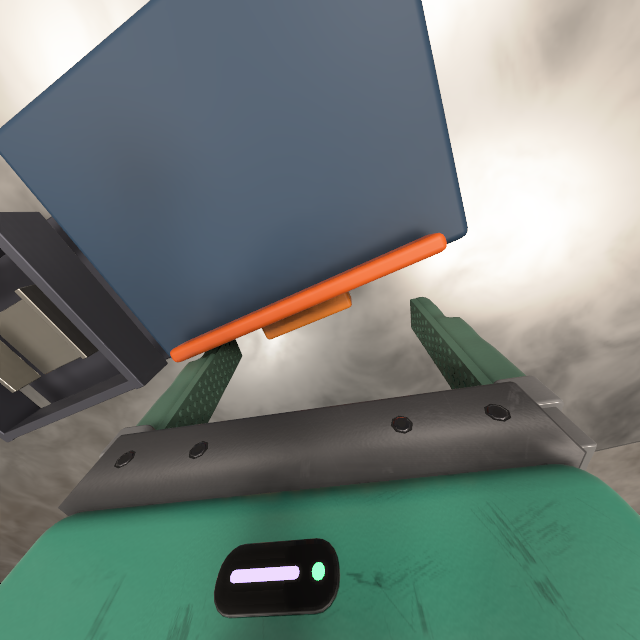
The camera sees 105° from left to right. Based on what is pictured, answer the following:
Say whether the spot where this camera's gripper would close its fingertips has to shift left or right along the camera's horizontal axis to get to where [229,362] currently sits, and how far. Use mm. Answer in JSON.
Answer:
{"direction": "left", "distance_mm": 54}

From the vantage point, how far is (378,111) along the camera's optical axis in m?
0.09

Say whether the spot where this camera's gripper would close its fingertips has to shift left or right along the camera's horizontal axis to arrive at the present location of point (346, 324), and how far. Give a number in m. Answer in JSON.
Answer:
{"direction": "right", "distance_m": 0.022}

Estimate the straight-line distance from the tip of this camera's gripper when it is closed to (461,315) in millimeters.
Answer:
127

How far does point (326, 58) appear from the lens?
0.274 feet

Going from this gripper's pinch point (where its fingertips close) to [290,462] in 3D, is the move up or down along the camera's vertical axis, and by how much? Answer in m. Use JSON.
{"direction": "down", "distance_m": 0.025}

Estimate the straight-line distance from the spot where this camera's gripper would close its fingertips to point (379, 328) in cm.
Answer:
7.6

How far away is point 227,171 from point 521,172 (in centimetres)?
18.3

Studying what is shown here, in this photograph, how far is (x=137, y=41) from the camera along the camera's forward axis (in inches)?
3.29

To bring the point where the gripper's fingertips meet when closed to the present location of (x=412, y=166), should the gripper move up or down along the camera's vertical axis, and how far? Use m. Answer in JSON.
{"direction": "up", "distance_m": 0.067}

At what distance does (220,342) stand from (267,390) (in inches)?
5.49

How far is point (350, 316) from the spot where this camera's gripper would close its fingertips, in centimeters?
5.9

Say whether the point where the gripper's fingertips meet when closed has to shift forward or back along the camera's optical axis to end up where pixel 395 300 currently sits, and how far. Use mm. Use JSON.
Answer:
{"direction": "forward", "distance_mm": 45}

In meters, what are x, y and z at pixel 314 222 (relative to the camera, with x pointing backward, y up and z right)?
(-0.106, 0.043, -0.002)

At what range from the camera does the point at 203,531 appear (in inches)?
1.72

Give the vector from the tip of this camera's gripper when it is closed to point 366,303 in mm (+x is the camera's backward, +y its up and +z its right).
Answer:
(-48, 20, 38)

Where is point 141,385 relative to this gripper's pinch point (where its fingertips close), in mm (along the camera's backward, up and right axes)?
(-25, -42, -132)

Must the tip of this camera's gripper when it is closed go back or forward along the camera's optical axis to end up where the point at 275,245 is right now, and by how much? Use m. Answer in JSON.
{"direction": "back", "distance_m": 0.042}

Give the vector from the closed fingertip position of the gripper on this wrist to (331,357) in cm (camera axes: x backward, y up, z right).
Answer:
(-7.1, -2.9, 1.0)

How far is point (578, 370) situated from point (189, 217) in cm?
32.6
